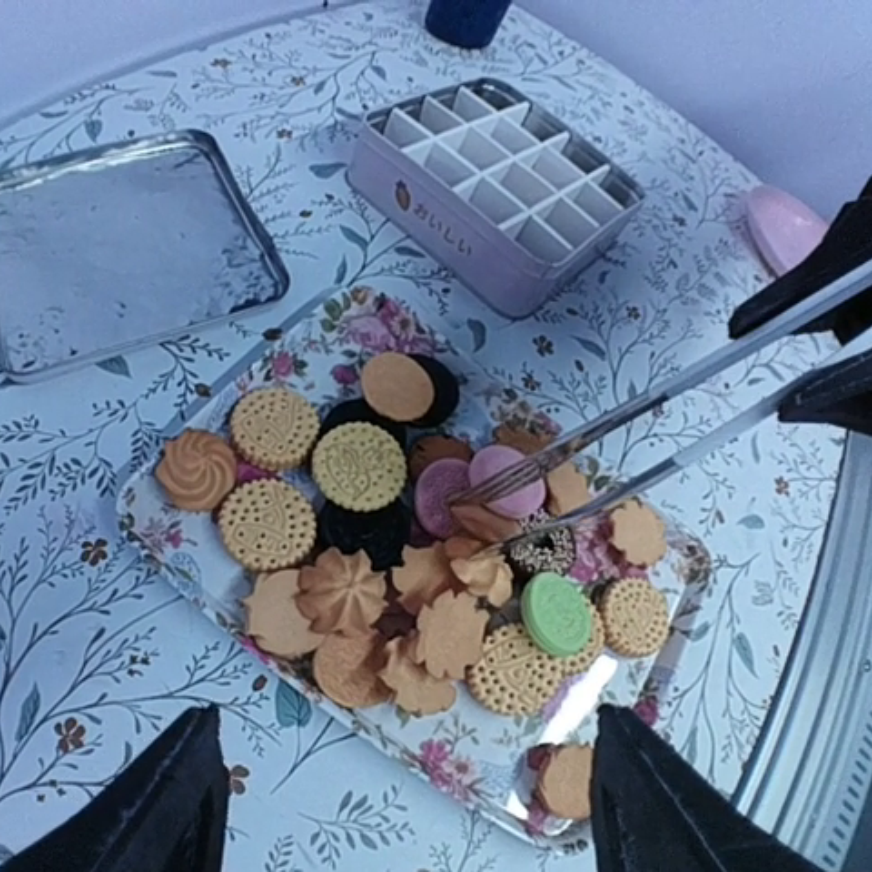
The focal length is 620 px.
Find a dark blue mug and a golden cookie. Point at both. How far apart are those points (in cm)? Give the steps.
Dark blue mug: at (462, 22), depth ≈ 58.6 cm
Golden cookie: at (264, 518), depth ≈ 29.2 cm
Difference in the image plane ≈ 51.1 cm
Depth difference = 58.6 - 29.2 = 29.4 cm
Total distance = √(difference in the image plane² + depth difference²) = √(51.1² + 29.4²) = 59.0 cm
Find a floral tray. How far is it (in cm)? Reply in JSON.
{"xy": [471, 753], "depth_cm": 27.5}
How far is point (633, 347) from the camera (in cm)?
44.5
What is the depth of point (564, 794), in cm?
26.1
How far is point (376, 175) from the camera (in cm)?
41.9
